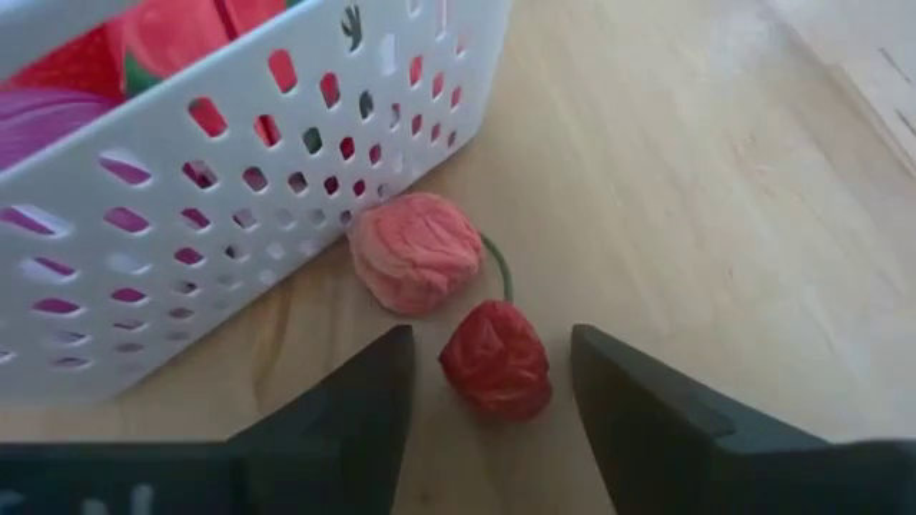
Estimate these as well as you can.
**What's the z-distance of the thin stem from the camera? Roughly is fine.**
5in

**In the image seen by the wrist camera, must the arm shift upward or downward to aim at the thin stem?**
up

